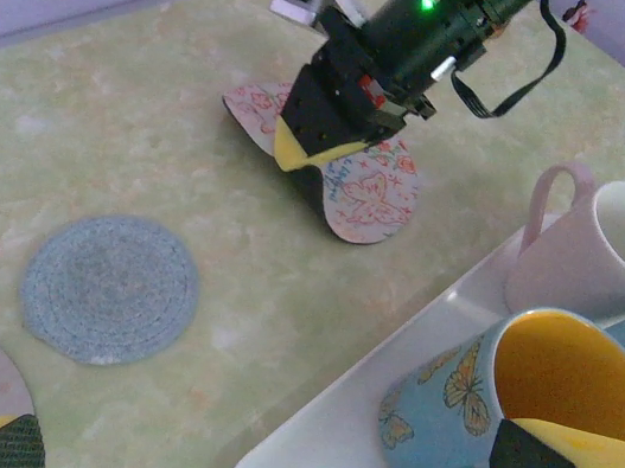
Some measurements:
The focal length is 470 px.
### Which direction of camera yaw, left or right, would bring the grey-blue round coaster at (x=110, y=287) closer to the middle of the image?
left

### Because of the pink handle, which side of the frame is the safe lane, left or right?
left

